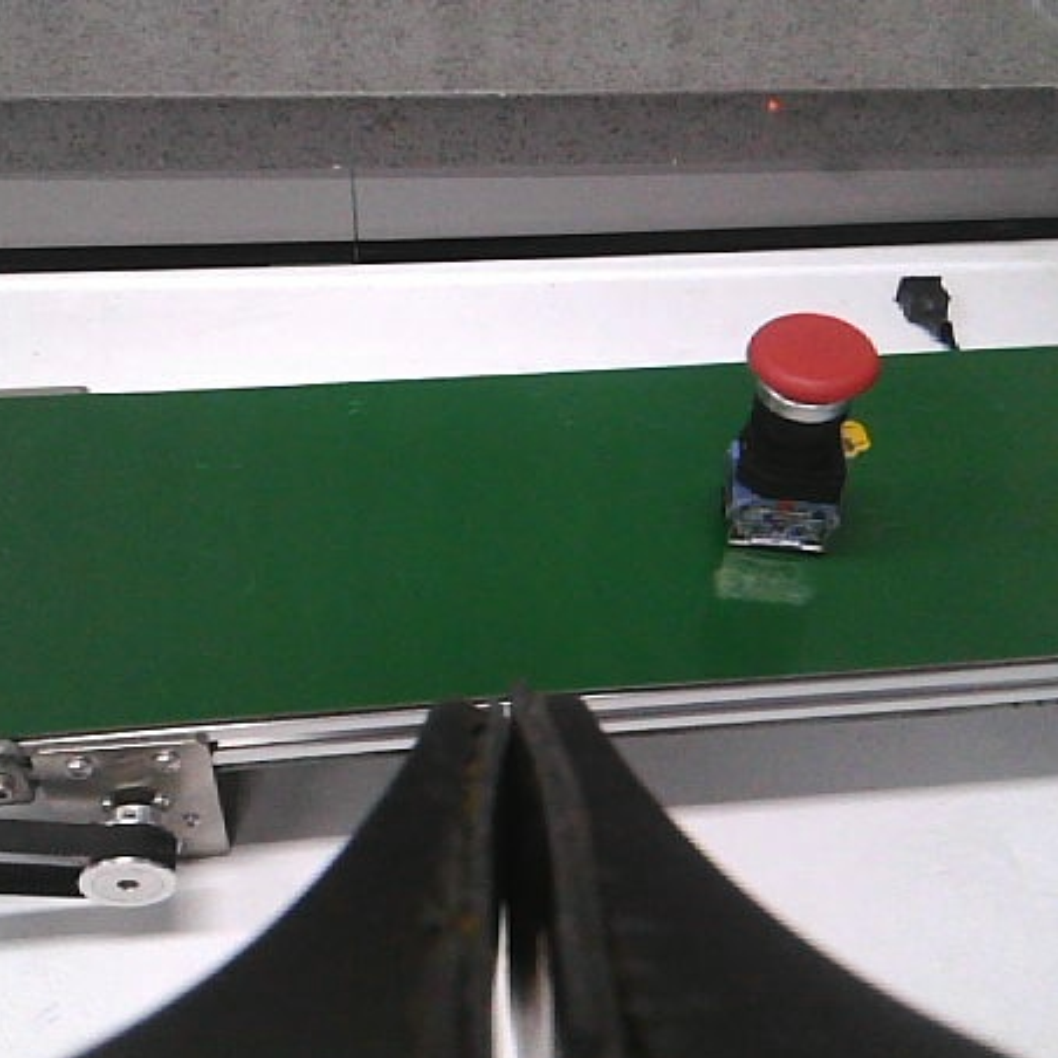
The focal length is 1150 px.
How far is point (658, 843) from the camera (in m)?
0.086
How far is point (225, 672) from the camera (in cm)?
34.4
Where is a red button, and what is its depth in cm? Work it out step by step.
Pixel: (808, 356)
Opposite edges: (750, 359), (878, 359)
Size in the image = 878 - 750 = 128 px
Real size: about 3.7 cm
Distance = focal length * real size / size in the image = 1150 * 3.7 / 128 = 33.2 cm
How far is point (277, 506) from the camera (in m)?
0.392
